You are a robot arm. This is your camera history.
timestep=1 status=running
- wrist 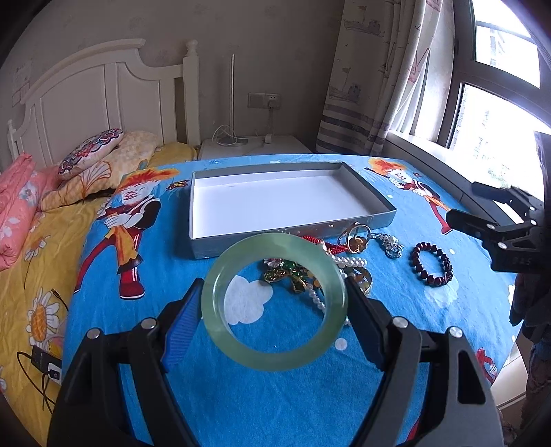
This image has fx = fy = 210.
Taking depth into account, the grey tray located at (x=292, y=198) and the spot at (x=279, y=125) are 37 inches apart.
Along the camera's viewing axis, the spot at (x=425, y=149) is 21 inches out.
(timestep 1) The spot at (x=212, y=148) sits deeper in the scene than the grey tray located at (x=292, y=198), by 23 inches.
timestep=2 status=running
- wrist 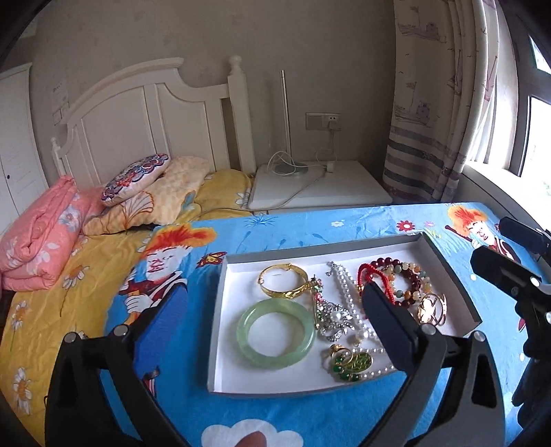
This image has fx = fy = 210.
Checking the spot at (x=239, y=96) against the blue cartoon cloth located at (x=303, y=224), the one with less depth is the blue cartoon cloth located at (x=303, y=224).
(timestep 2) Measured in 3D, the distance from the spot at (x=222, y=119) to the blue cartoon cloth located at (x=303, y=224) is 31 inches.
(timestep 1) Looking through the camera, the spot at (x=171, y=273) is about 8 inches away.
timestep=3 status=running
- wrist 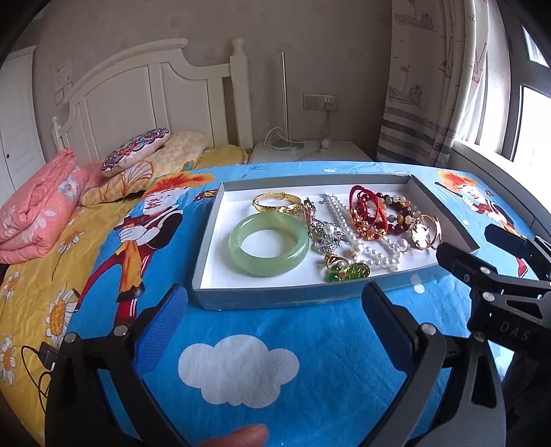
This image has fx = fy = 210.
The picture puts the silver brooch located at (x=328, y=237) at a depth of 8 inches.
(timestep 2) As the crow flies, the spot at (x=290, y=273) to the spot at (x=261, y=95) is 35 inches.
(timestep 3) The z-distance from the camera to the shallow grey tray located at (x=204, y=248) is 7 inches.
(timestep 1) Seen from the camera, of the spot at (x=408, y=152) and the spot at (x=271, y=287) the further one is the spot at (x=408, y=152).
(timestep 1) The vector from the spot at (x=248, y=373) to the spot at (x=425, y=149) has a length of 30 inches.
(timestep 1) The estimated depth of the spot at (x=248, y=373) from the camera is 6 inches.
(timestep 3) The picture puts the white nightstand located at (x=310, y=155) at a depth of 33 inches.
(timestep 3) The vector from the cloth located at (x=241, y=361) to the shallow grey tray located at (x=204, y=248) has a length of 4 inches.
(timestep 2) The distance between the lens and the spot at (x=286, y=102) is 32 inches.
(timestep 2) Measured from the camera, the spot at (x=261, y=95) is 34 inches away.
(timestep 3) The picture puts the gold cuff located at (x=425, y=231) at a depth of 8 inches.
